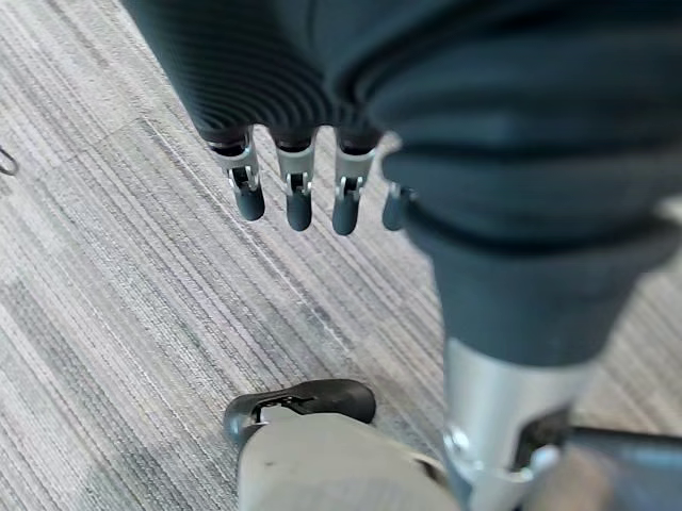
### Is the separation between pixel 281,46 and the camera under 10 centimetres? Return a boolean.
True

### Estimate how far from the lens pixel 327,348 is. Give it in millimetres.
Roughly 426 millimetres.

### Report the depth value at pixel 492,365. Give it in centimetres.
Roughly 6.9 centimetres.

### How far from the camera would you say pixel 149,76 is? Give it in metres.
Roughly 0.466 metres.

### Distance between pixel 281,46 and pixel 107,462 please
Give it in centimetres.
Roughly 49.1 centimetres.

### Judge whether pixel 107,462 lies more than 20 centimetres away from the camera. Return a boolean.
True

